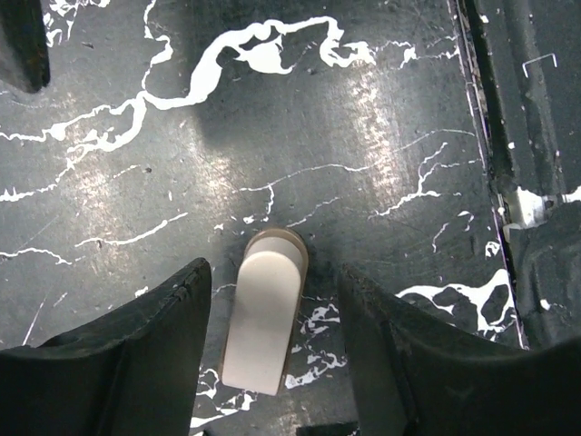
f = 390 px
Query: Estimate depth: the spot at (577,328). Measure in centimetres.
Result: 17.6 cm
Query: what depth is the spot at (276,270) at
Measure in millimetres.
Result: 132 mm
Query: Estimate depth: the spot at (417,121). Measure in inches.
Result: 6.6 in
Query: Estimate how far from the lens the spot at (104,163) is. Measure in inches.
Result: 6.7 in
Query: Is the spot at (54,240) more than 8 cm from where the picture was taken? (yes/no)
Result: yes
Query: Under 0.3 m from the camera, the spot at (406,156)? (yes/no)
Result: yes
